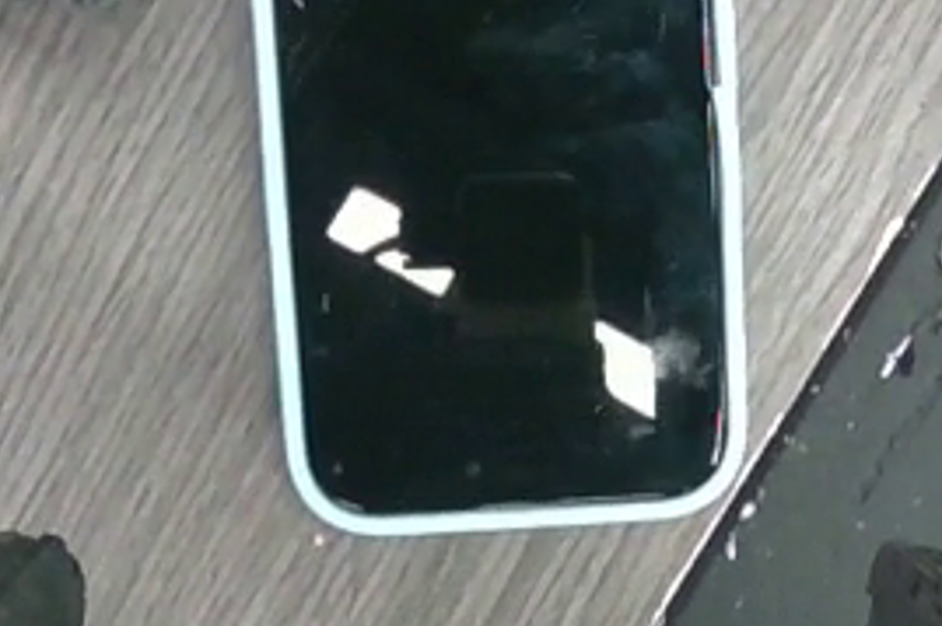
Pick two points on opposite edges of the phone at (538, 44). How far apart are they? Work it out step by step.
Physical span: about 7.5 cm
Edge pixels: (257, 55), (733, 38)
Span in the image = sqrt((733 - 257)^2 + (55 - 38)^2) = 476 px
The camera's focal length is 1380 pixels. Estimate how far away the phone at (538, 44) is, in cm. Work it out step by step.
Distance = focal length * physical span / span in the image = 1380 * 7.5 / 476 = 21.7 cm
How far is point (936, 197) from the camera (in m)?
0.230
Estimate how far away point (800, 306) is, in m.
0.232
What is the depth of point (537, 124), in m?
0.219
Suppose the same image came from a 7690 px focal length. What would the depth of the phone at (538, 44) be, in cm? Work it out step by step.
Distance = focal length * physical span / span in the image = 7690 * 7.5 / 476 = 121.2 cm
